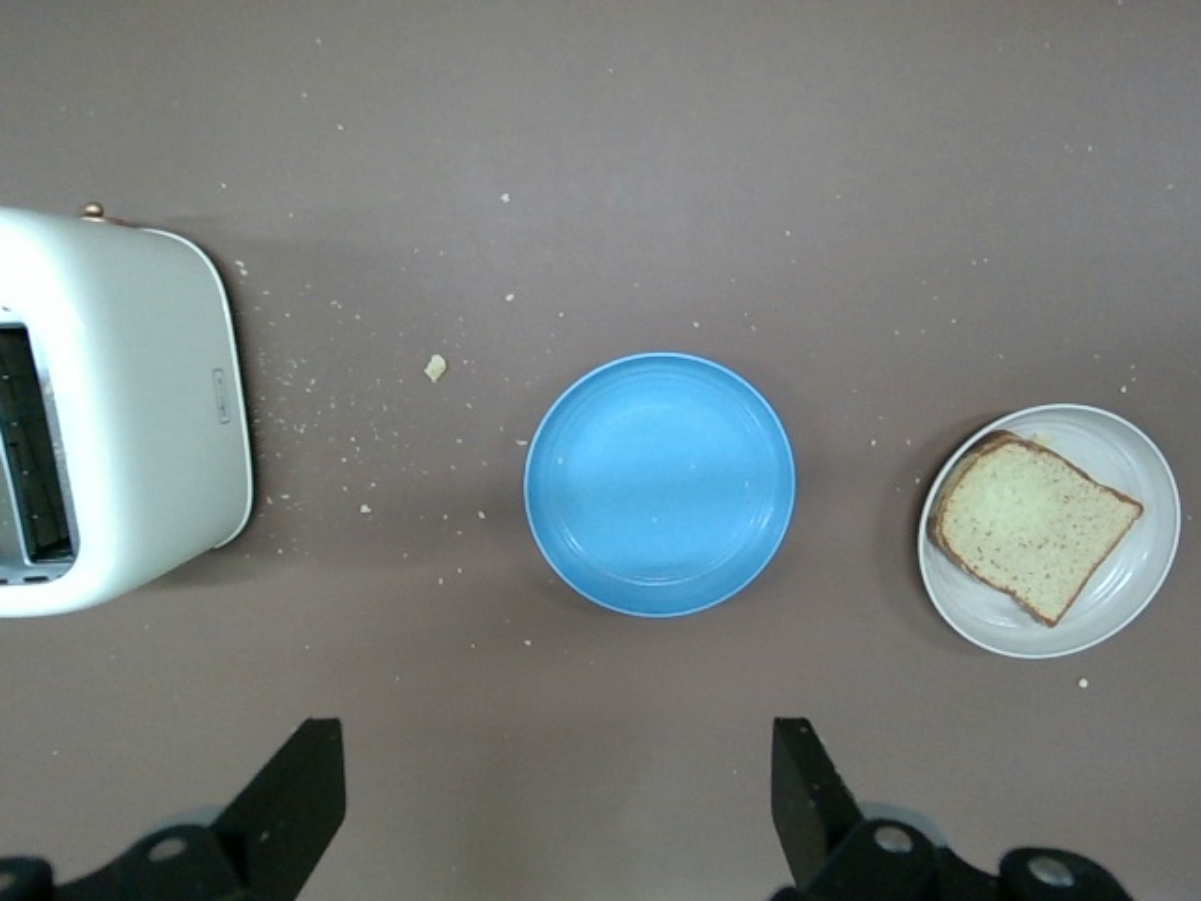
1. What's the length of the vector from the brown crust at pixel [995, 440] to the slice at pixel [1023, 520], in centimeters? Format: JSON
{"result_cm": 6.6}
